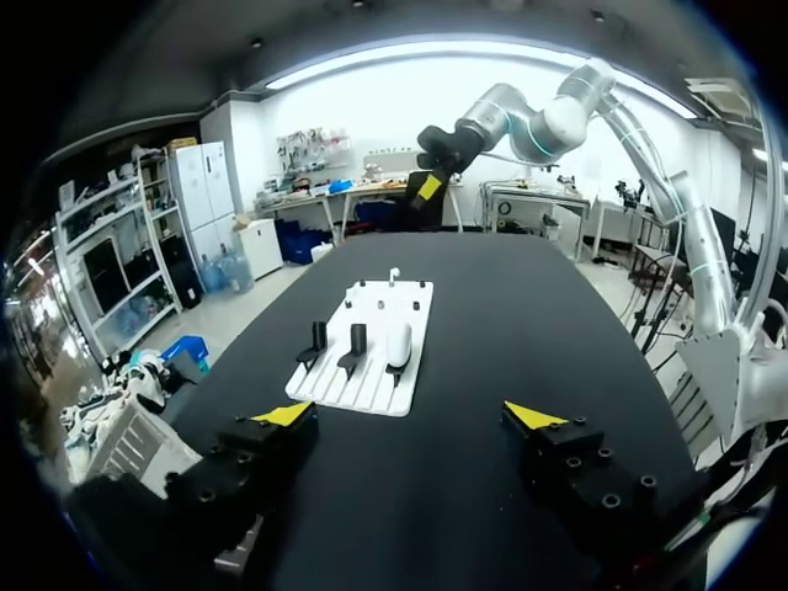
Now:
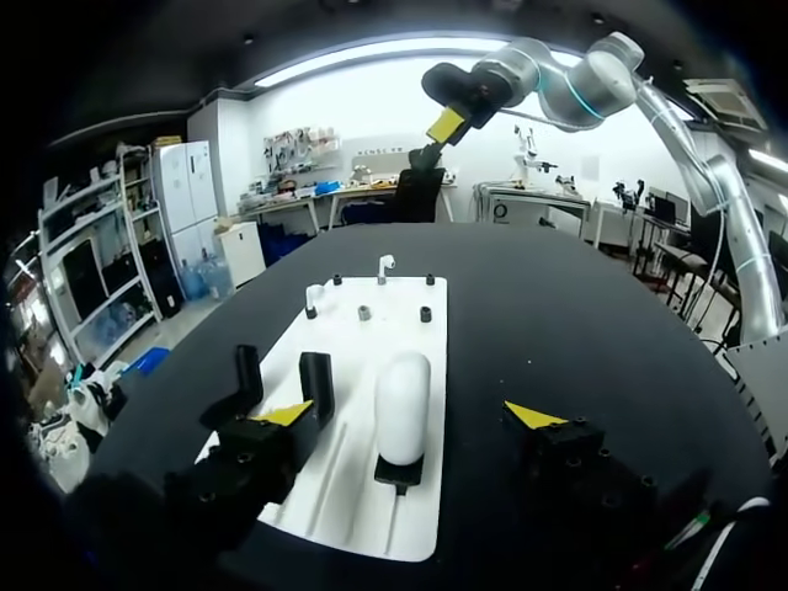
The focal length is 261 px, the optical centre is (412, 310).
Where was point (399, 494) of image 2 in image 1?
[396, 386]
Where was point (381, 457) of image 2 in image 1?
[388, 365]
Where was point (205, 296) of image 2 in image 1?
[224, 288]
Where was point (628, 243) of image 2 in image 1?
[629, 239]
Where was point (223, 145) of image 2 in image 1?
[237, 146]
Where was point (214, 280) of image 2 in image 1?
[234, 273]
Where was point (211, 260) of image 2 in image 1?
[230, 255]
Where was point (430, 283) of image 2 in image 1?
[422, 286]
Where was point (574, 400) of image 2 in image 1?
[493, 355]
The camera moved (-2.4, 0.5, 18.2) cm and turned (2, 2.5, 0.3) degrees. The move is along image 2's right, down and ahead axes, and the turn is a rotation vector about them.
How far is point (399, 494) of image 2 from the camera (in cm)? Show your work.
Match in image 1: (396, 386)
Lens distortion: too large to triangulate
Estimated depth ~ 10.9 cm
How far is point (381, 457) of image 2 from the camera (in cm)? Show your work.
Match in image 1: (388, 365)
Lens distortion: too large to triangulate
Estimated depth ~ 10.6 cm
